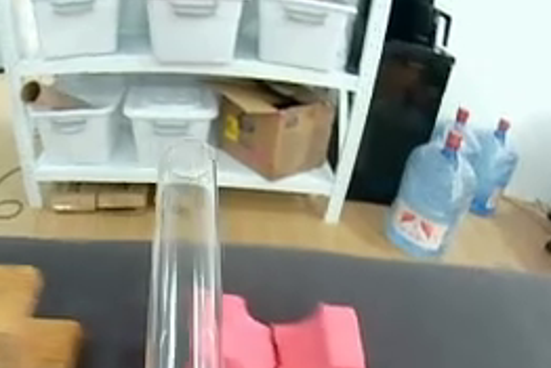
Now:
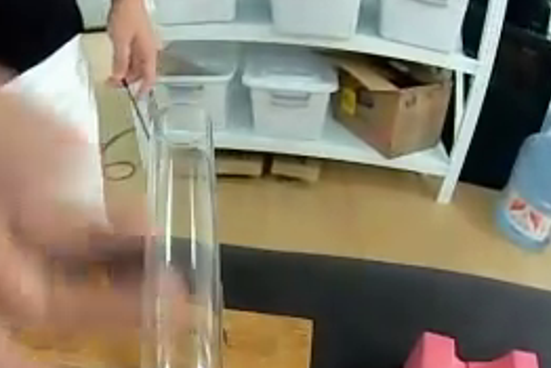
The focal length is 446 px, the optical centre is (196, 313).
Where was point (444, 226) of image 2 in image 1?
[335, 242]
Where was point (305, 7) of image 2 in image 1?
[184, 34]
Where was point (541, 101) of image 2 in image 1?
[428, 114]
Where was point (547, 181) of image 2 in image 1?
[437, 190]
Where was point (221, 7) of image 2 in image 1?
[103, 39]
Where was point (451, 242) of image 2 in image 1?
hidden
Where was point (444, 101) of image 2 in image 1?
[328, 121]
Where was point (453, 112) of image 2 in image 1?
[337, 130]
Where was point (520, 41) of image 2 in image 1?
[406, 55]
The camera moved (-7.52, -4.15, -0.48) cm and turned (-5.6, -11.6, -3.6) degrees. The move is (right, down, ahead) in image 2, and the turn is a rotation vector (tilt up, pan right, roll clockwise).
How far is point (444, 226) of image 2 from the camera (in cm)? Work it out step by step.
In image 1: (335, 242)
Lens distortion: too large to triangulate
Estimated depth: about 139.0 cm
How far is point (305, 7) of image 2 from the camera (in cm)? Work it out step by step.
In image 1: (184, 34)
Lens distortion: too large to triangulate
Estimated depth: about 98.1 cm
